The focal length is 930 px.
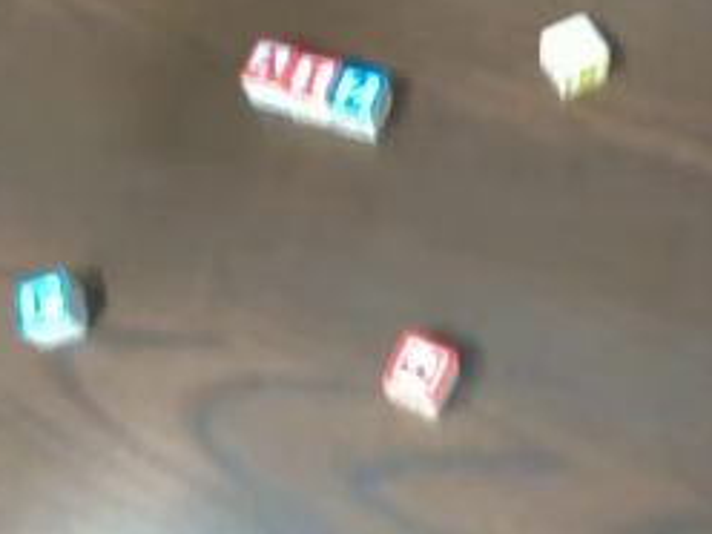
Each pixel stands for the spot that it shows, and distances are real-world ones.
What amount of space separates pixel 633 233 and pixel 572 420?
0.111 meters

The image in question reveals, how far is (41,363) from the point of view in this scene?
1.815ft

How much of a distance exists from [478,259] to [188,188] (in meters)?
0.186

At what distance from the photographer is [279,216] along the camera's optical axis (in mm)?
564

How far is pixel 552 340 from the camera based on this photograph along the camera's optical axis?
511 millimetres

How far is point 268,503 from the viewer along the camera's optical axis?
50.4 cm

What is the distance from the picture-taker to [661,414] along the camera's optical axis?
488 millimetres

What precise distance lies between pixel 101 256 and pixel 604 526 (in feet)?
1.063

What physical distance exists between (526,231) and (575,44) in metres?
0.114

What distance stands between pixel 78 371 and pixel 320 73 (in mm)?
227

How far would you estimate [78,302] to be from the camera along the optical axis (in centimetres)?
54.4

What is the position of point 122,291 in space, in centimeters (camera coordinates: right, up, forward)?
(-14.1, -1.4, 56.2)

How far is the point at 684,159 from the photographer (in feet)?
1.763

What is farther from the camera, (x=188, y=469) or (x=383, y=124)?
(x=383, y=124)

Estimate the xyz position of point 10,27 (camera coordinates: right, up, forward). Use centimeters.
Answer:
(-24.9, 17.3, 65.2)

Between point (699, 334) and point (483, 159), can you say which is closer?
point (699, 334)

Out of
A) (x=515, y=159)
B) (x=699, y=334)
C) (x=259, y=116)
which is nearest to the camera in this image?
(x=699, y=334)

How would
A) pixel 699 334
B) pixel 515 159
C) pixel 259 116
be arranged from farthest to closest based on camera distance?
pixel 259 116, pixel 515 159, pixel 699 334

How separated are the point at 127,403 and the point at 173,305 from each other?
61mm

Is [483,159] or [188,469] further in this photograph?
[483,159]

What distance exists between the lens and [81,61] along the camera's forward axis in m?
0.631

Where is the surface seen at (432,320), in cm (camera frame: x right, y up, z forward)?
(4.2, -2.8, 52.5)

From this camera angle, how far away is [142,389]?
0.538m
